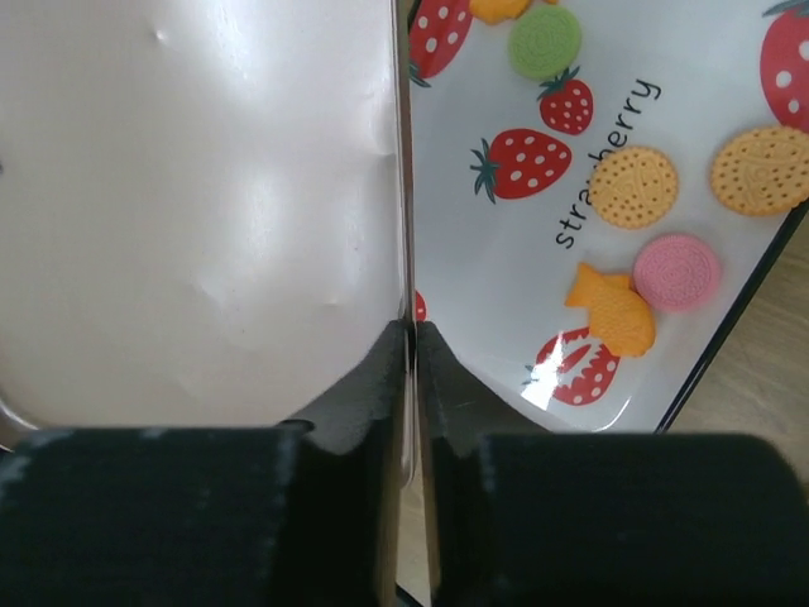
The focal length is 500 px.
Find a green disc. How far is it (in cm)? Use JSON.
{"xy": [546, 37], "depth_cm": 30.7}
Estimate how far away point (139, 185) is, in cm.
19.3
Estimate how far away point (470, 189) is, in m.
0.338
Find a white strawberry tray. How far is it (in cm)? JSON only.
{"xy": [673, 76], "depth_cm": 28.4}
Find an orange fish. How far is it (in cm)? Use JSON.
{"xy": [622, 319], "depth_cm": 28.3}
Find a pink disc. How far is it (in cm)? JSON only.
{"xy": [678, 271], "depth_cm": 27.9}
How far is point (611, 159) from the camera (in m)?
0.290
